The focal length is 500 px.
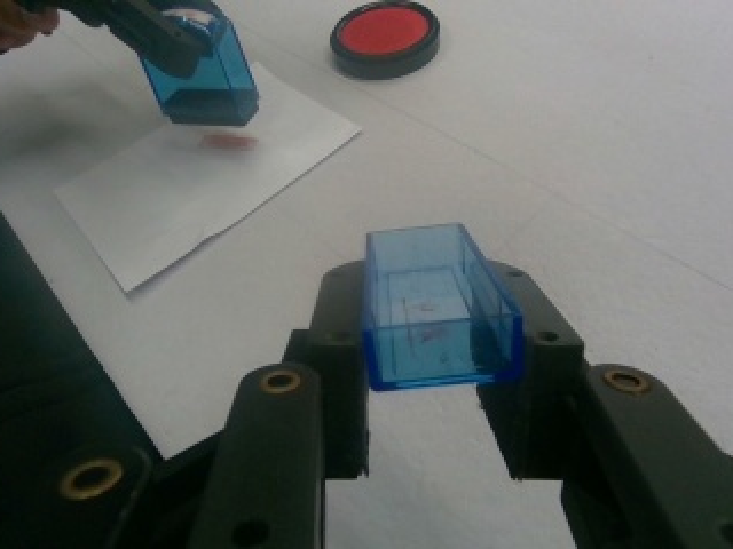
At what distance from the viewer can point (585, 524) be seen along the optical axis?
67 millimetres

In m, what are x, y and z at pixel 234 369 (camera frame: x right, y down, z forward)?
(-0.054, 0.039, 0.206)

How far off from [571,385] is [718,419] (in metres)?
0.132

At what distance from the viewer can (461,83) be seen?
28.8 centimetres

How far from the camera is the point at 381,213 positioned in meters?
0.241

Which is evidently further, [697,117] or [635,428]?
[697,117]

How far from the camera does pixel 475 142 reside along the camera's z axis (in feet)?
0.850

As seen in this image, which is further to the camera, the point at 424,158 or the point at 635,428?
the point at 424,158

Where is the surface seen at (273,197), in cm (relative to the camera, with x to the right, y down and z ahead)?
(-4.8, -4.0, 25.8)

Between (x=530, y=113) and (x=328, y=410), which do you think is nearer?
(x=328, y=410)

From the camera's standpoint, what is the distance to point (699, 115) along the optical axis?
0.246 metres

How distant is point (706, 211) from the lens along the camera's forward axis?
21.3 centimetres

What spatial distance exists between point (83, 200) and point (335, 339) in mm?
258

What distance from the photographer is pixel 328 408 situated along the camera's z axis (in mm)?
77

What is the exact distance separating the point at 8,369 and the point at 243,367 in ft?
0.353

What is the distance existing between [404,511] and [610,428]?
0.401 feet

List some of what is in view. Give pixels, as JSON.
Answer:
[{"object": "blue translucent plastic stamp cap", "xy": [440, 305]}]

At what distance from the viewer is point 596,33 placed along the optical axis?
0.297 m
